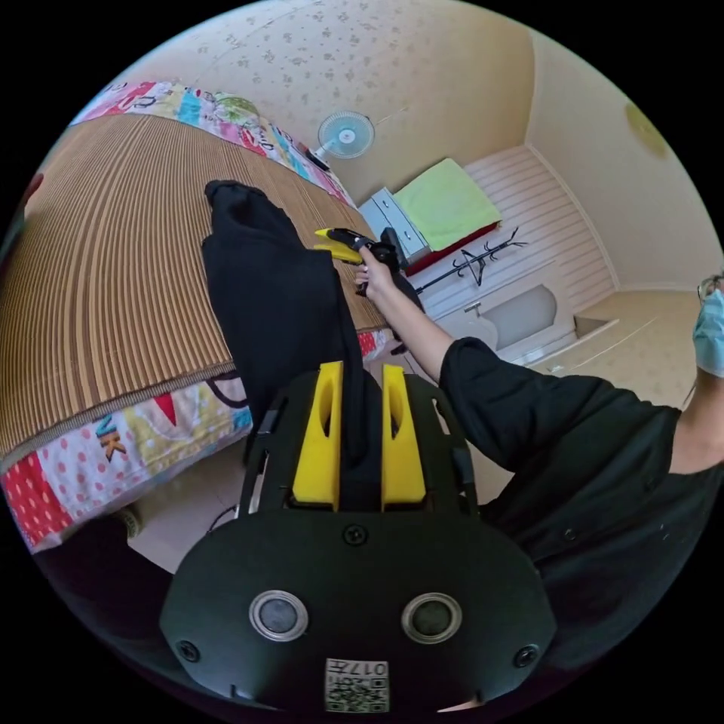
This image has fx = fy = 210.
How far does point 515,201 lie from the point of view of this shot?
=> approx. 1.67m
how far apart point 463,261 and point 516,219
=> approx. 0.92m
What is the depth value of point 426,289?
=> approx. 2.43m
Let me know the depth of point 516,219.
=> approx. 1.74m
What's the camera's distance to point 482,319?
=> approx. 2.20m
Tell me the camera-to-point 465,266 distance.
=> approx. 2.04m
